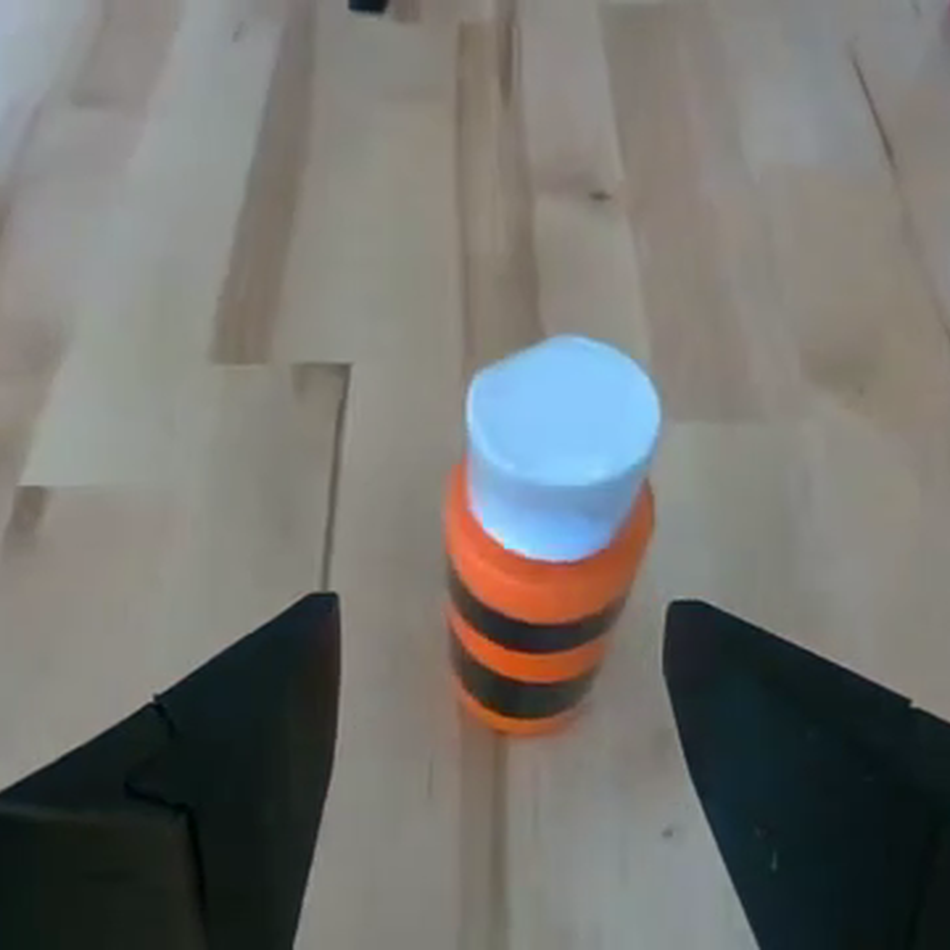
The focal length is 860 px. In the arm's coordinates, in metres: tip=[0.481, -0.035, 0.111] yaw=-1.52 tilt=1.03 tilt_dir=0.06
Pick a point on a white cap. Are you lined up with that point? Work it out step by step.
White cap: at (563, 405)
Where the gripper would land if it went straight down: (484, 841)
Error right in the picture ≈ 0.009 m
Error up in the picture ≈ 0.028 m
Picture right, in the arm's axes = (cos(yaw), sin(yaw)) = (cos(-1.52), sin(-1.52)) = (0.051, -0.999)
Picture up, in the arm's axes = (-sin(yaw), cos(yaw)) = (0.999, 0.051)
Move = error right × picture right + error up × picture up = 0.009 × (0.051, -0.999) + 0.028 × (0.999, 0.051) = (0.028, -0.008) m
Target = tip + move = (0.481, -0.035) + (0.028, -0.008) = (0.509, -0.043) m
Length of the move = √(0.028² + (-0.008)²) = 0.029 m
Lined up (within 0.02 m)? 0.029 ≥ 0.02, so no
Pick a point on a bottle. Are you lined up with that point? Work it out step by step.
Bottle: at (544, 500)
Where the gripper would land if it went straight down: (484, 841)
Error right in the picture ≈ 0.006 m
Error up in the picture ≈ 0.016 m
Picture right, in the arm's axes = (cos(yaw), sin(yaw)) = (cos(-1.52), sin(-1.52)) = (0.051, -0.999)
Picture up, in the arm's axes = (-sin(yaw), cos(yaw)) = (0.999, 0.051)
Move = error right × picture right + error up × picture up = 0.006 × (0.051, -0.999) + 0.016 × (0.999, 0.051) = (0.016, -0.005) m
Target = tip + move = (0.481, -0.035) + (0.016, -0.005) = (0.497, -0.040) m
Length of the move = √(0.016² + (-0.005)²) = 0.017 m
Lined up (within 0.02 m)? 0.017 < 0.02, so yes
